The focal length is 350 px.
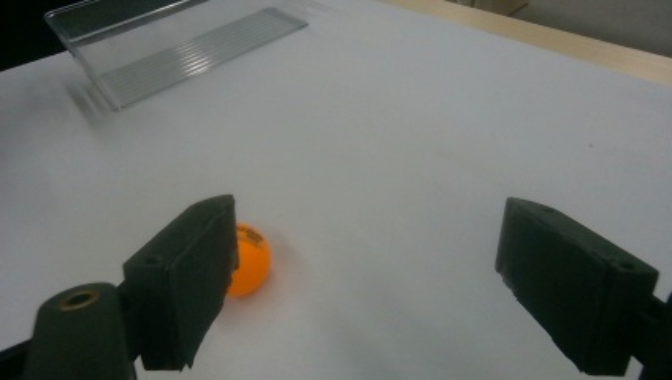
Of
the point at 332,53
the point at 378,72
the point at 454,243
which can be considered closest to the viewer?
the point at 454,243

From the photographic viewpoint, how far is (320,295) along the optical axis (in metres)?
0.198

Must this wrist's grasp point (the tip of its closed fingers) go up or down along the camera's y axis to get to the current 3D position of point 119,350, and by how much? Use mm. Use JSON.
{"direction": "down", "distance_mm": 17}

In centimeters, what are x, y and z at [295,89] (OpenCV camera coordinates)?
(-4.0, -10.0, 34.2)

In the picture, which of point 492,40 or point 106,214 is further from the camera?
point 492,40

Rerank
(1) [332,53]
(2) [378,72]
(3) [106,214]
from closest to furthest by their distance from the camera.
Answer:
1. (3) [106,214]
2. (2) [378,72]
3. (1) [332,53]

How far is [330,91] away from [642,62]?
306mm

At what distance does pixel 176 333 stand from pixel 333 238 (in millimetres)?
161

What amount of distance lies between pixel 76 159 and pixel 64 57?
23.5cm

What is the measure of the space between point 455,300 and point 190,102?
0.991ft

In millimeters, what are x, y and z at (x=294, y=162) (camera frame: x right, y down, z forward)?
(-33, -22, 273)

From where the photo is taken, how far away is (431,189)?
242 mm

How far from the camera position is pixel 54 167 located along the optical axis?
29.6cm

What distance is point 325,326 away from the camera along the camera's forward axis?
18.6cm

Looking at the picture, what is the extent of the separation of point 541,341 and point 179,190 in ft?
0.828

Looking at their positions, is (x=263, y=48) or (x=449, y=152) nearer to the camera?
(x=449, y=152)

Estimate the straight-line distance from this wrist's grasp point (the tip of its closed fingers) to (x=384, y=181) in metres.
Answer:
0.141

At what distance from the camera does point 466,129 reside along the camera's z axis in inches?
11.04

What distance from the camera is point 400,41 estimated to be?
0.388m

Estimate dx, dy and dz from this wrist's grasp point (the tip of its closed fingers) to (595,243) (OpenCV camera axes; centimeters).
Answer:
(4.4, 0.4, -4.3)

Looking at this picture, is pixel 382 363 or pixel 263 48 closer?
pixel 382 363

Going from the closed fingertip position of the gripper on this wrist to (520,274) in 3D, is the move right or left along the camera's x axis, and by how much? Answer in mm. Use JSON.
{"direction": "right", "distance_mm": 36}

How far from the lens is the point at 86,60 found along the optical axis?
307 mm

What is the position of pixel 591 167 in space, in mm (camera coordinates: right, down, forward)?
(181, -16, 241)

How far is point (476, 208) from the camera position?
22.8 centimetres

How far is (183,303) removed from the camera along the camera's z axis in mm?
66

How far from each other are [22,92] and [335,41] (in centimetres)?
36.1
